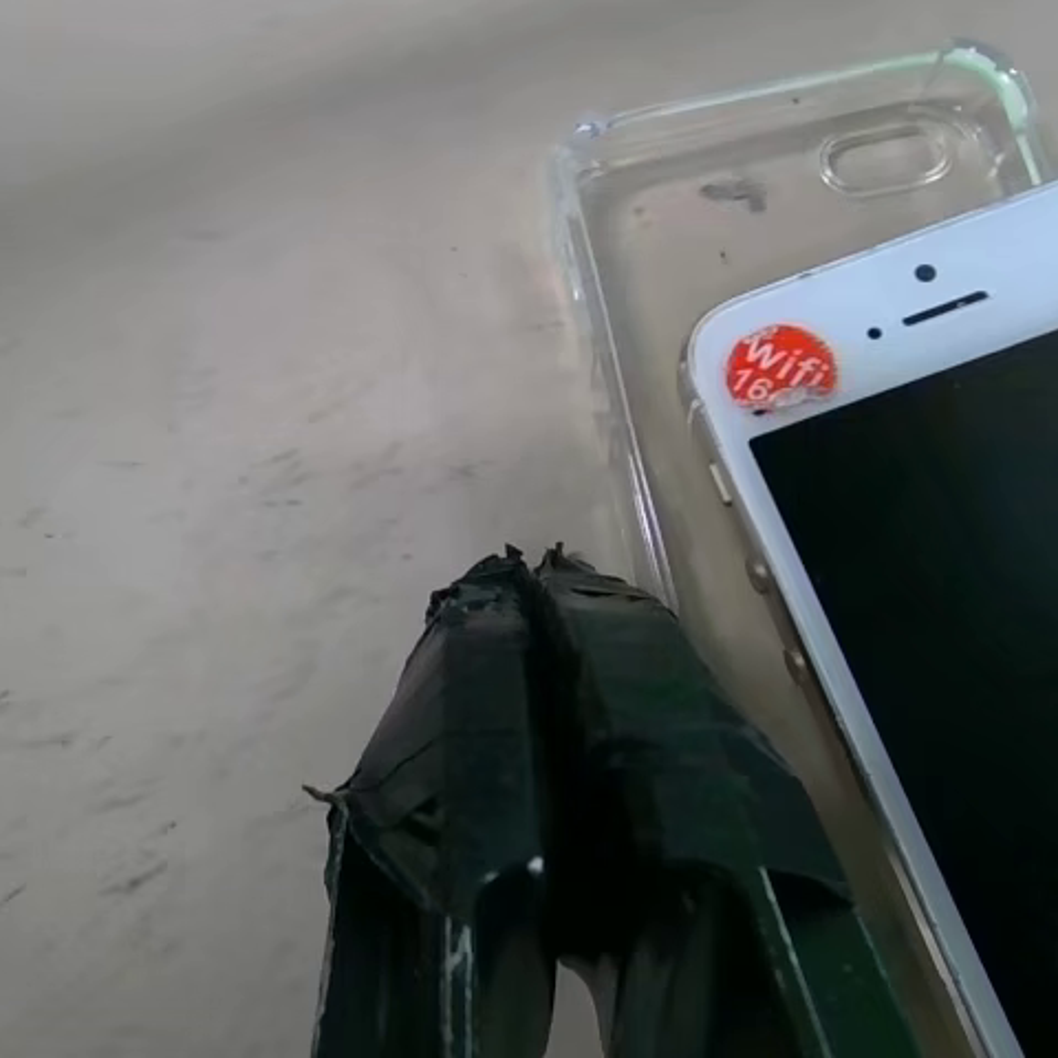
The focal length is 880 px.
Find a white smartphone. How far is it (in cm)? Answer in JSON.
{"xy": [926, 406], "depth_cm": 9.9}
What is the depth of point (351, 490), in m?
0.106
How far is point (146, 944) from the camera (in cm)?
9.3
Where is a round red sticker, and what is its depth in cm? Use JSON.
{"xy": [781, 364], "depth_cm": 10.3}
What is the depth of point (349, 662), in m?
0.100
